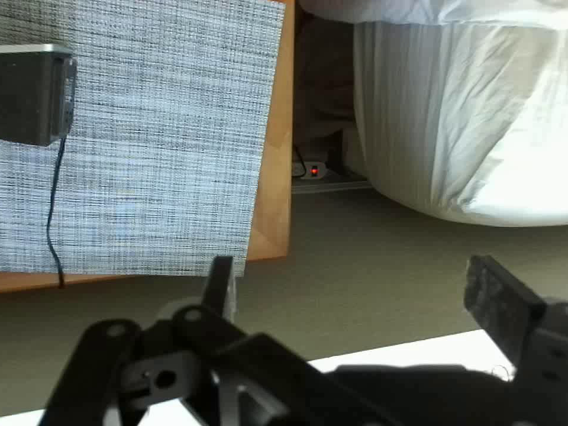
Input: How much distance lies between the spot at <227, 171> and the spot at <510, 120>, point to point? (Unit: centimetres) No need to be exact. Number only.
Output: 40
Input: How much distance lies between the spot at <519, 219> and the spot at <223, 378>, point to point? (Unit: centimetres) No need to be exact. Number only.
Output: 70
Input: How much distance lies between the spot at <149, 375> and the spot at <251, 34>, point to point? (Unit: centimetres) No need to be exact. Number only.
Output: 44
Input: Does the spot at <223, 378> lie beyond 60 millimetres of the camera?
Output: Yes
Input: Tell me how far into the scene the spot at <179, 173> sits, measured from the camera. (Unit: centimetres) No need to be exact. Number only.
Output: 51
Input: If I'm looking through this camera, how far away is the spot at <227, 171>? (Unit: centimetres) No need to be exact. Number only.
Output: 52
